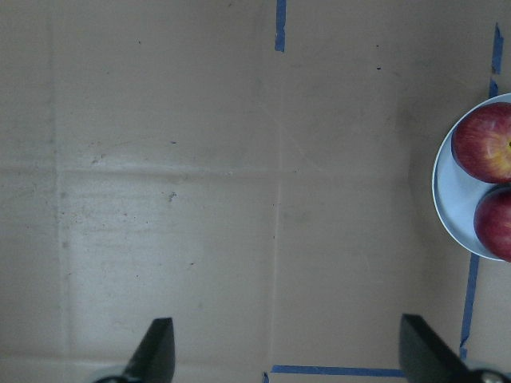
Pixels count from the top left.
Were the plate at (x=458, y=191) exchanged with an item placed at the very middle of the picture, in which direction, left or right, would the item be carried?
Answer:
Right
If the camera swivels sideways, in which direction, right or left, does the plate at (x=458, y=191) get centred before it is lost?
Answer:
Right
